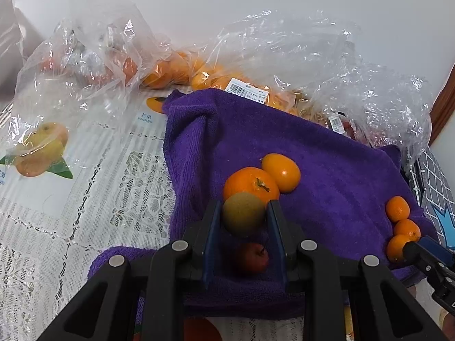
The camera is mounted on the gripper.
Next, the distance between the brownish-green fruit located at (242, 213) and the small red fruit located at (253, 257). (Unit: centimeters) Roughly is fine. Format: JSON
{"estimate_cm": 3}
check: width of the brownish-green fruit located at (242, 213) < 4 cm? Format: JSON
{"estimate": true}
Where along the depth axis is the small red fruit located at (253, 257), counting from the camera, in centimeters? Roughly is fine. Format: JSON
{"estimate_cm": 12}
